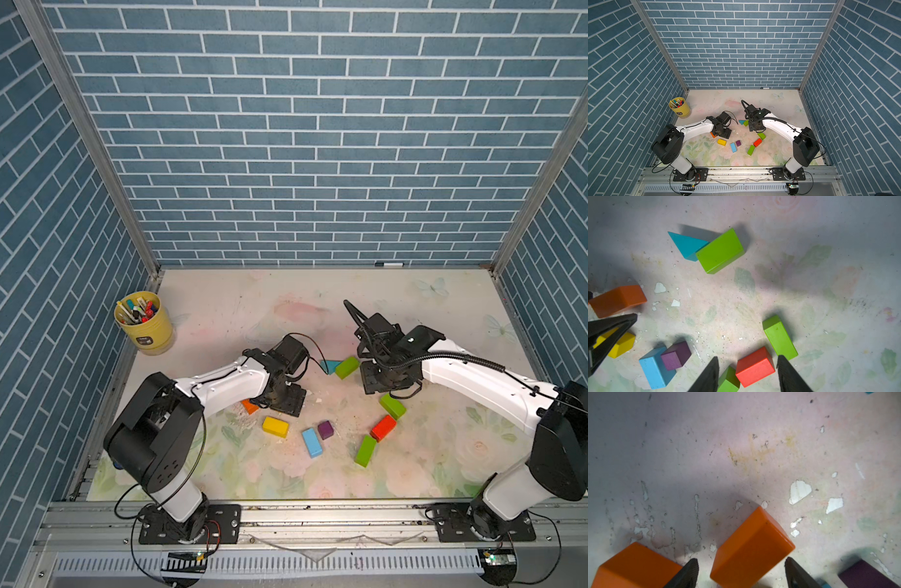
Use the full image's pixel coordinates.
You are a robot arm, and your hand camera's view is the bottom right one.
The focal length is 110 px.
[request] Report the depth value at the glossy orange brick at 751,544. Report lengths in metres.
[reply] 0.075 m or so.
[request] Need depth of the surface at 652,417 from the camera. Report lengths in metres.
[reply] It's about 0.079 m away.
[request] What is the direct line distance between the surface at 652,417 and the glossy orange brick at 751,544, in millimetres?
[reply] Around 110 mm, point to point.
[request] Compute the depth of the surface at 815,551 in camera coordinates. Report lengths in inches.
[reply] 4.2 in from the camera.
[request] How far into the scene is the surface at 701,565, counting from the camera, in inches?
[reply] It's roughly 4.3 in from the lens.
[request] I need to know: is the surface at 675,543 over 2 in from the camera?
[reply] Yep
